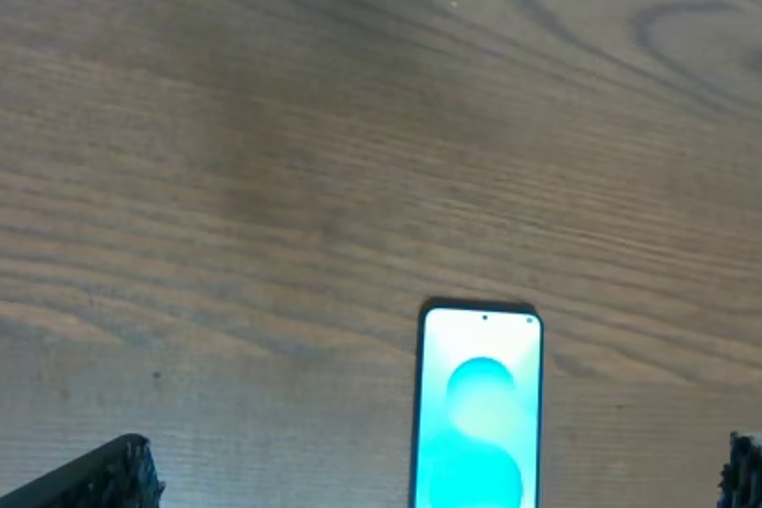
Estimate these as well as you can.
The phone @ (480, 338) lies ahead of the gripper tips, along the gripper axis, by 22.5 centimetres.
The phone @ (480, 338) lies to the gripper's right.
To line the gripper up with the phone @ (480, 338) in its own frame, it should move 1.7 centimetres to the right and 12.1 centimetres down.
